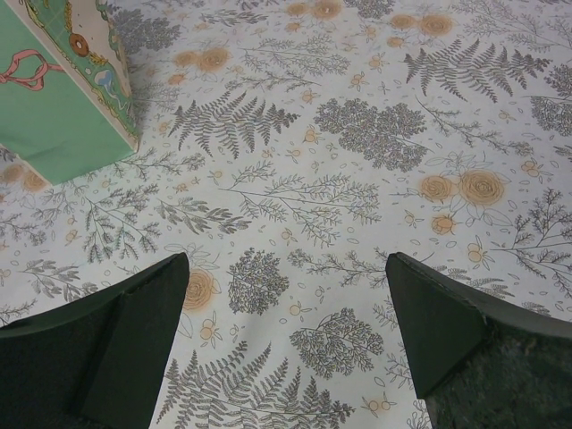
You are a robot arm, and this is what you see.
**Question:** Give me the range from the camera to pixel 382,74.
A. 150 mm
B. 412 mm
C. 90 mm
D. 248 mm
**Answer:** B

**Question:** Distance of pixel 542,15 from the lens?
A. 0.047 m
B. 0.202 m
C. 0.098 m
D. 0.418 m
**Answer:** D

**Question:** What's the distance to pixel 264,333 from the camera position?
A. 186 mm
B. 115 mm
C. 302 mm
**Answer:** C

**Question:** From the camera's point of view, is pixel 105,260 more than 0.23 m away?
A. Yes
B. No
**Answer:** A

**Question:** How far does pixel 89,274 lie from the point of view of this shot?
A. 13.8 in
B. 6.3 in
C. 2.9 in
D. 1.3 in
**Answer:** A

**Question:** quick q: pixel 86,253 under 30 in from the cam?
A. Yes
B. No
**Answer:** A

